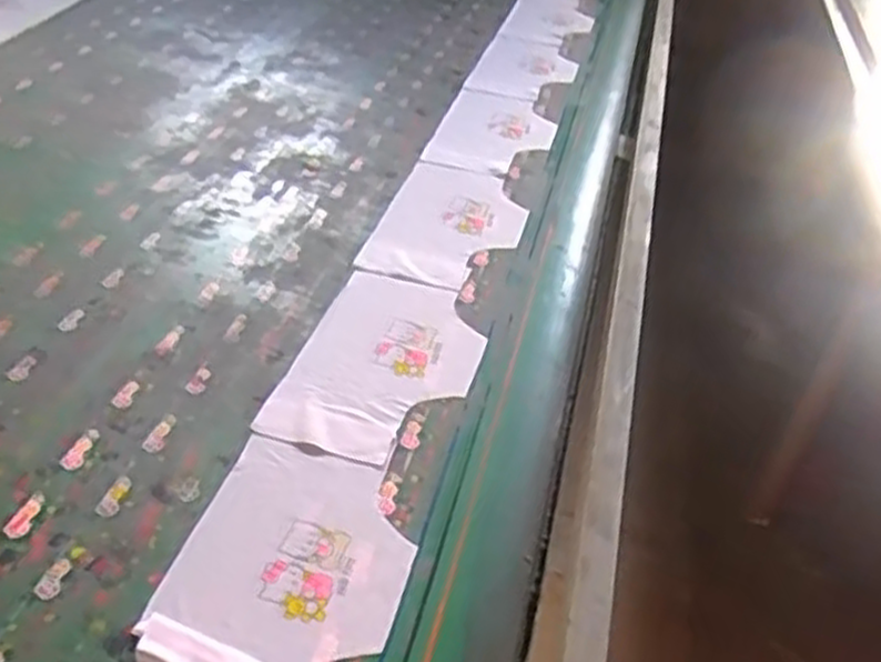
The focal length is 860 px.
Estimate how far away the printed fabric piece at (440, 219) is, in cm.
104.6
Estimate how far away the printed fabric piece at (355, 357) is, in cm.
82.8
